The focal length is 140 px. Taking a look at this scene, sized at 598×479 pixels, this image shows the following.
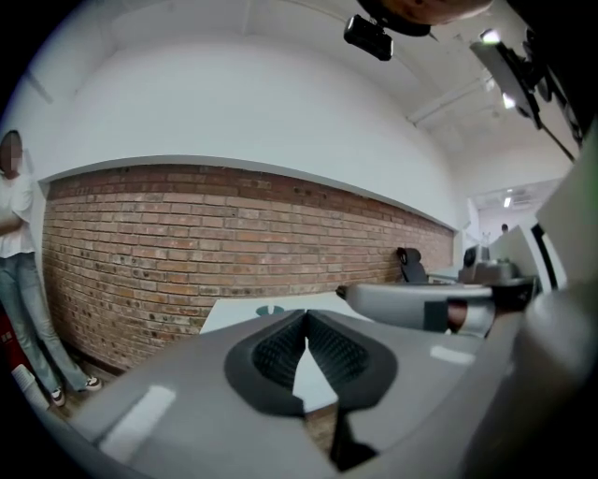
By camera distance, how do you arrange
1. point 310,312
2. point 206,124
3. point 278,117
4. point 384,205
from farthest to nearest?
point 384,205 → point 278,117 → point 206,124 → point 310,312

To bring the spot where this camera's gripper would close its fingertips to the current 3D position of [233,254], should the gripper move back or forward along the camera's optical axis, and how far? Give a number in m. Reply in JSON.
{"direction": "forward", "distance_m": 0.549}

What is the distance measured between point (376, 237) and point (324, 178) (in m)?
0.611

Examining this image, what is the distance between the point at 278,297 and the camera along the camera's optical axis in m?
0.716

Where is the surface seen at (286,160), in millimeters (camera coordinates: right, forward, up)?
(-69, 638, 388)

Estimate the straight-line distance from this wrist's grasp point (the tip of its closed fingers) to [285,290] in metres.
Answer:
0.678

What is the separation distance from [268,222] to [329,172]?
0.427 metres

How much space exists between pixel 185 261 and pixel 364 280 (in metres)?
1.107

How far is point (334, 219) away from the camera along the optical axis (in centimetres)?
87.2

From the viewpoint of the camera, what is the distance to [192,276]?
0.583 meters

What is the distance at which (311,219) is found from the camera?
0.817 metres

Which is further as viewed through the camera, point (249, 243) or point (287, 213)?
point (287, 213)

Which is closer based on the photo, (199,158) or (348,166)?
(199,158)

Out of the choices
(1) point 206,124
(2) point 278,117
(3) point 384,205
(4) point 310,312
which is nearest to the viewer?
(4) point 310,312

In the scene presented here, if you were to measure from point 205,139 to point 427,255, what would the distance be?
221.7 centimetres

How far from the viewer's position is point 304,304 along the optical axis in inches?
25.65

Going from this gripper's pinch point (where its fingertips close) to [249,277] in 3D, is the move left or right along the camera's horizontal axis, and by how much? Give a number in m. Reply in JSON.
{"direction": "left", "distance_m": 0.265}

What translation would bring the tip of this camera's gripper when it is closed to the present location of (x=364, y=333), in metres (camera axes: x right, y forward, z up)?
(0.027, -0.046, 0.003)

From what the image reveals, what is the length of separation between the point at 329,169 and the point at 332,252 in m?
0.483

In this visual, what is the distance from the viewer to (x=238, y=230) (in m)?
0.675

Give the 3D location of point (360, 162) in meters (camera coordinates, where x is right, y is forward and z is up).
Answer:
(0.391, 0.816, 0.504)

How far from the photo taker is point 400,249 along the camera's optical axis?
3.339ft

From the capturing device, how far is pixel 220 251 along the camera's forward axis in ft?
2.100

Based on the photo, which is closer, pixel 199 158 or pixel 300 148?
pixel 199 158

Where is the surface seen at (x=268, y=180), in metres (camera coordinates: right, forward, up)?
(-0.175, 0.736, 0.328)

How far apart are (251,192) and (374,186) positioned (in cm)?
77.0

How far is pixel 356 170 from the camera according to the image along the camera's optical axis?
79.8 centimetres
